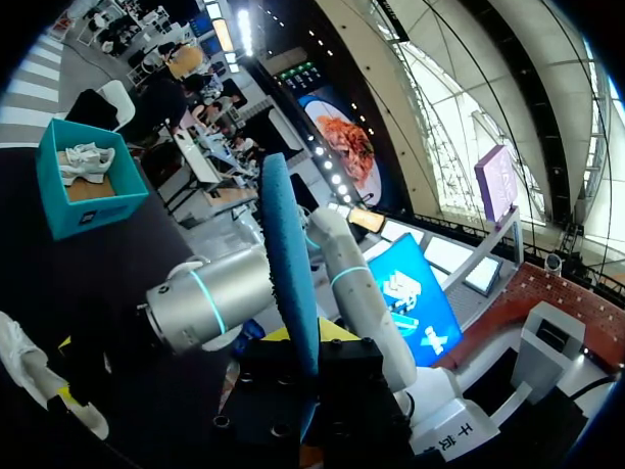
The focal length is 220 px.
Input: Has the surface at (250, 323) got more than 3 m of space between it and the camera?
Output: nope
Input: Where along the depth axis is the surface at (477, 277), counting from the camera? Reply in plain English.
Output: The surface at (477, 277) lies at roughly 2.25 m from the camera.
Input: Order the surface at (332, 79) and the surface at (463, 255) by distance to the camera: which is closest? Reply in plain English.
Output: Of the surface at (332, 79) and the surface at (463, 255), the one in front from the camera's view is the surface at (463, 255).
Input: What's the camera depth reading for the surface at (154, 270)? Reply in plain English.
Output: The camera is separated from the surface at (154, 270) by 0.60 m.
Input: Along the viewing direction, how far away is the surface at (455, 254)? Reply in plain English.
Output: The surface at (455, 254) lies at roughly 2.99 m from the camera.
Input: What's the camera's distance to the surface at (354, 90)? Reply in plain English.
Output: The scene depth at the surface at (354, 90) is 5.46 m.
